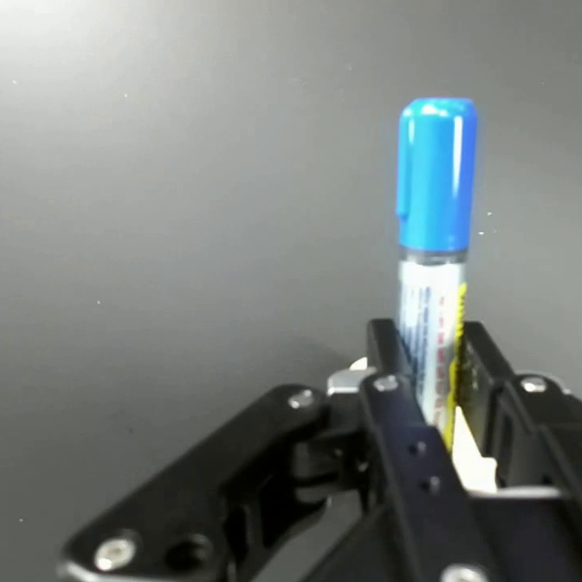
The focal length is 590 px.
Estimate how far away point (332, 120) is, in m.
0.369
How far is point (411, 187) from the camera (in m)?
0.148
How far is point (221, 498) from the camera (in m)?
0.093
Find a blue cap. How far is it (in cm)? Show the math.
Location: (439, 120)
Endpoints: (431, 250), (439, 98)
Size in pixels = √((439 - 431)² + (250 - 98)²) = 152 px
Actual size ≈ 3.7 cm
Depth = focal length · actual size / size in pixels = 590 · 3.7 / 152 = 14.4 cm
